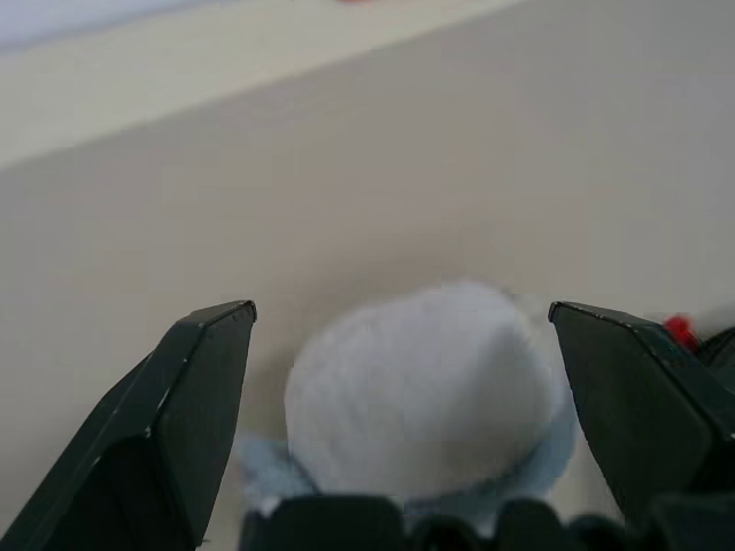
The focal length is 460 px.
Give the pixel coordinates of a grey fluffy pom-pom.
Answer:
(418, 390)

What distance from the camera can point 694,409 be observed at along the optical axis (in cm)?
6.1

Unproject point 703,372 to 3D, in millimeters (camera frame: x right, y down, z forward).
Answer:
(50, 14, 67)

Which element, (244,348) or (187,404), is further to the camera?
(244,348)

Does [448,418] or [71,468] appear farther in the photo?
[448,418]

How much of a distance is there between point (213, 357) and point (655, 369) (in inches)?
2.79

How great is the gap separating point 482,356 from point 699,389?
0.175ft

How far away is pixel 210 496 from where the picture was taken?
0.244ft

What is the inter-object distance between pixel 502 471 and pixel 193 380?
7.4 cm

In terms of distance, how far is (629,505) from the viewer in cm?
7.3

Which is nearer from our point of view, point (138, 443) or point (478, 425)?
point (138, 443)

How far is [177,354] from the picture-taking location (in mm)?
70

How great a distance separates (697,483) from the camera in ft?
0.198

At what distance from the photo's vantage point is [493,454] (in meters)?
0.105

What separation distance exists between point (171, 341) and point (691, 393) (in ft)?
0.259

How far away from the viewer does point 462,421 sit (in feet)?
0.354

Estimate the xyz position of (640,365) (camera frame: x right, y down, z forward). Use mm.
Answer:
(43, 14, 72)

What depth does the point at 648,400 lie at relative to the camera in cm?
6.9
